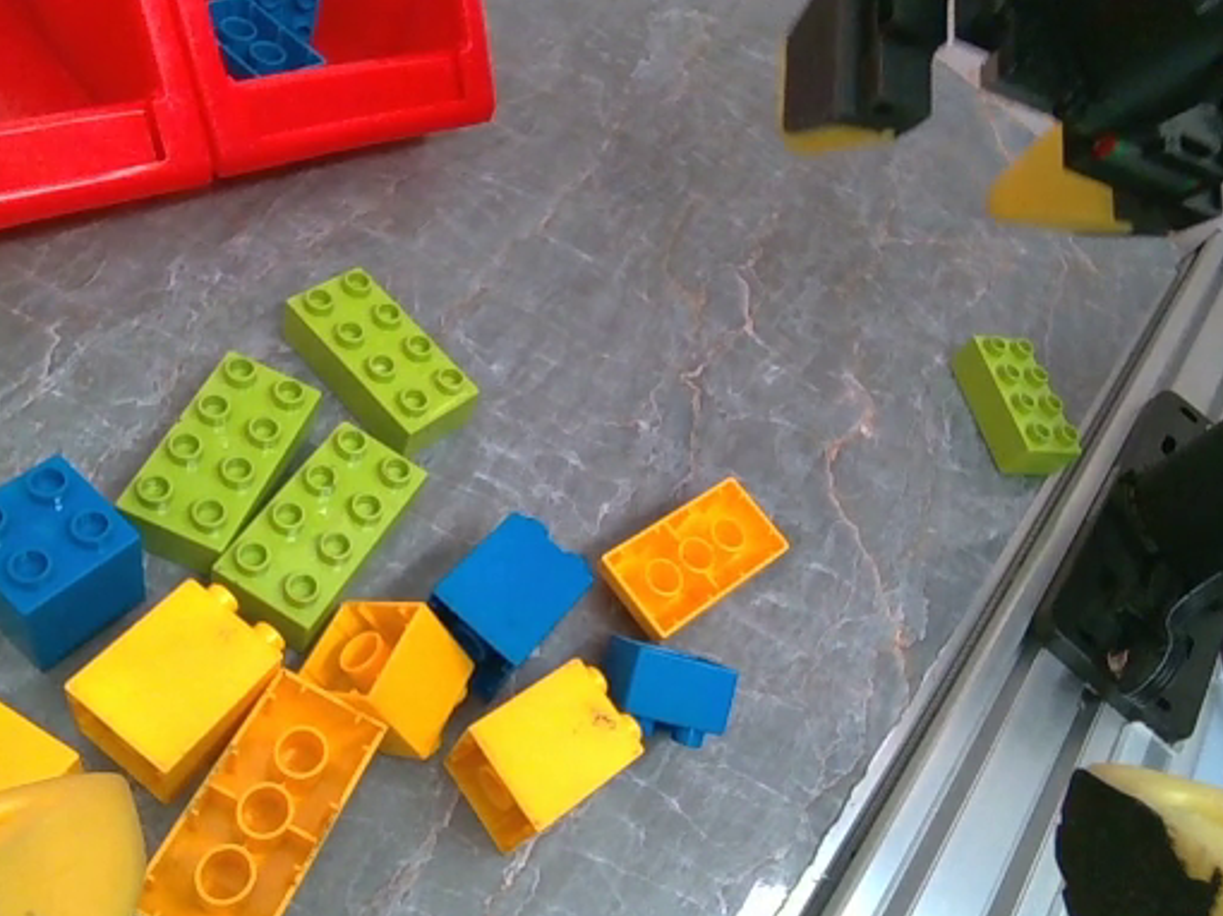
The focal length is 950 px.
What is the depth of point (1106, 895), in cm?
8.4
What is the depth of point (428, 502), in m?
0.309
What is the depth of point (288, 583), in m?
0.254
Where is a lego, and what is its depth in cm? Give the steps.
Pixel: (317, 521)
Opposite edges: (275, 499), (365, 563)
Span in the image = √((365 − 275)² + (563 − 499)²) = 110 px
True span ≈ 3.1 cm
Depth = focal length × true span / span in the image = 950 × 3.1 / 110 = 26.8 cm
